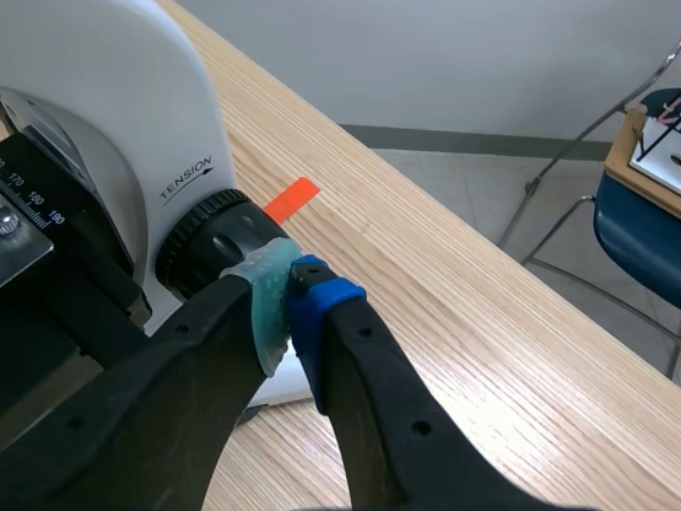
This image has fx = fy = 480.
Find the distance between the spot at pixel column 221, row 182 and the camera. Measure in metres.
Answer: 0.206 metres
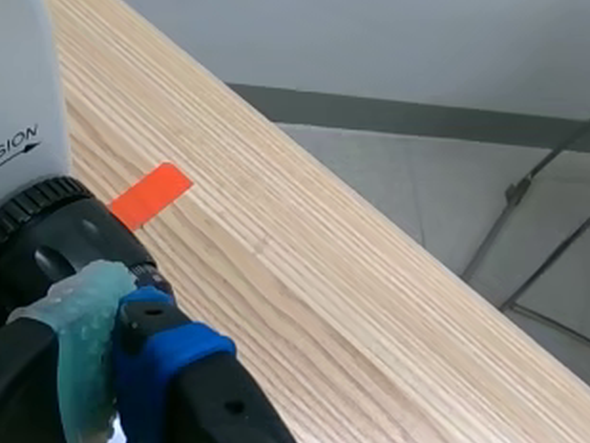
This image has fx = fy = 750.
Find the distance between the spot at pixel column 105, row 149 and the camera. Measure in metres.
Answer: 0.399 metres
